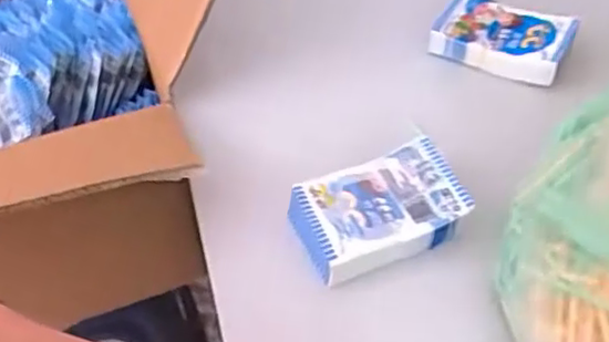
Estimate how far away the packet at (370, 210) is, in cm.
46.2
